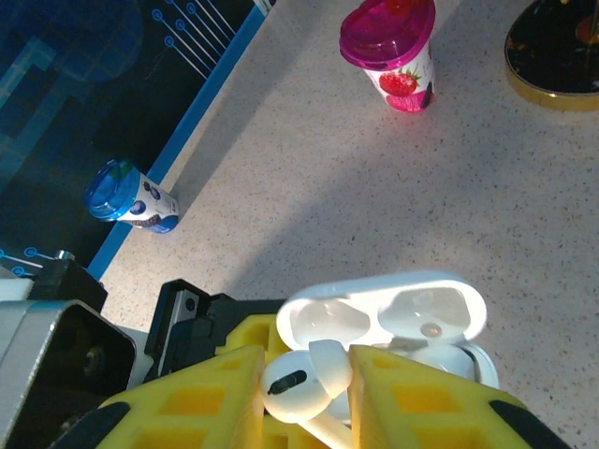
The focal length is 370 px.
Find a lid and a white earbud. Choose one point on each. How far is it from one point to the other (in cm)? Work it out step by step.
Lid: at (386, 33), depth ≈ 34.5 cm
White earbud: at (302, 381), depth ≈ 8.0 cm
Difference in the image plane ≈ 23.3 cm
Depth difference = 34.5 - 8.0 = 26.5 cm
Straight-line distance = √(difference in the image plane² + depth difference²) = √(23.3² + 26.5²) = 35.3 cm
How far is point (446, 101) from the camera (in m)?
0.411
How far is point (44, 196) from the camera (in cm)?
58.8
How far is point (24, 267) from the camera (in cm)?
60.0
